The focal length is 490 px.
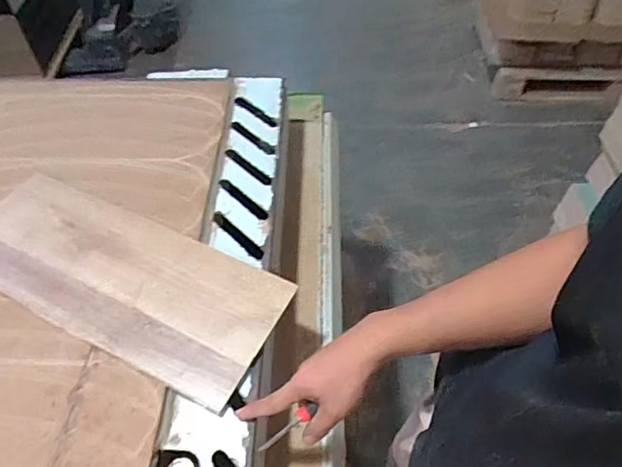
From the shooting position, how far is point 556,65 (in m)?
2.204

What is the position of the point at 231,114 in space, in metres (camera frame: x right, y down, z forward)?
(-0.162, -0.240, 0.992)

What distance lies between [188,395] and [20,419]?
0.205 meters

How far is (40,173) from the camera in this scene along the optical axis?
0.864 meters

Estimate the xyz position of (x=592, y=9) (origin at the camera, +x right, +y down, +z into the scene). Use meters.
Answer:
(1.175, -0.932, 2.074)

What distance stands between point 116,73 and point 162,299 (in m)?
2.288

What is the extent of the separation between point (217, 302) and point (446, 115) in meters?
1.946

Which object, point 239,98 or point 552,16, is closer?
point 239,98

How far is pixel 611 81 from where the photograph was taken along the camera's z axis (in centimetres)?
218.6

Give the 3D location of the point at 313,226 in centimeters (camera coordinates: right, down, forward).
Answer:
(0.4, -1.4, 96.6)

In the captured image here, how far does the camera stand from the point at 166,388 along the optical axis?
2.038ft

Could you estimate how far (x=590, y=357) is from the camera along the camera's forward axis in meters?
0.281

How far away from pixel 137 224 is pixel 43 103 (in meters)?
0.419

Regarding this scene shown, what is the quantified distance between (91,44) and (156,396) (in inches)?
92.50

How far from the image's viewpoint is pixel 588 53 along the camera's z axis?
2.156m

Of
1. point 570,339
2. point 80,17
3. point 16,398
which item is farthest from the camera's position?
point 80,17

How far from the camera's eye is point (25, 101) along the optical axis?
3.297ft

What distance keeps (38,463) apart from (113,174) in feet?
1.566

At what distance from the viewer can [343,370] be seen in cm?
54.5

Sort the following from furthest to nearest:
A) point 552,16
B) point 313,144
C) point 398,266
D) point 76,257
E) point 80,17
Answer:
point 80,17, point 552,16, point 398,266, point 313,144, point 76,257

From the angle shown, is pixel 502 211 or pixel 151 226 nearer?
pixel 151 226

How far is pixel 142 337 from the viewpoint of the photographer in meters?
0.662

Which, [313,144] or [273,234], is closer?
[273,234]
